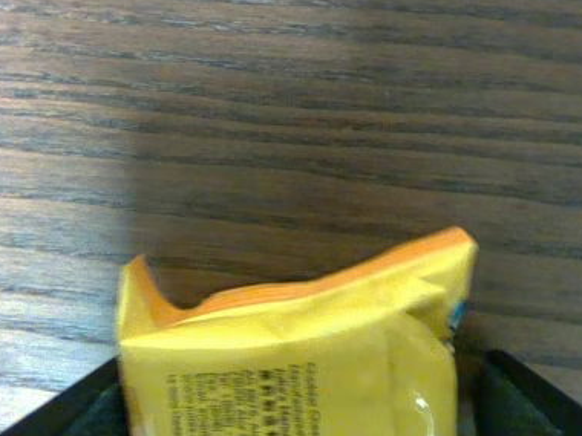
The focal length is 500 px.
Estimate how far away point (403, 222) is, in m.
0.095
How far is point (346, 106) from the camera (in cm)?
9.3
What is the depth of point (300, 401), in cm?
7.2
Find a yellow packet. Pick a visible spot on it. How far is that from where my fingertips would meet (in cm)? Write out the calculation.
Where the fingertips would meet: at (306, 375), depth ≈ 9.5 cm
Yellow packet: at (288, 380), depth ≈ 7.2 cm
Forward = object depth - fingertip depth = 7.2 - 9.5 = -2.3 cm
Right of the fingertips ≈ -0.2 cm
Down from the fingertips ≈ -0.8 cm
Total distance = √(forward² + right² + down²) = √((-2.3)² + (-0.2)² + (-0.8)²) = 2.4 cm
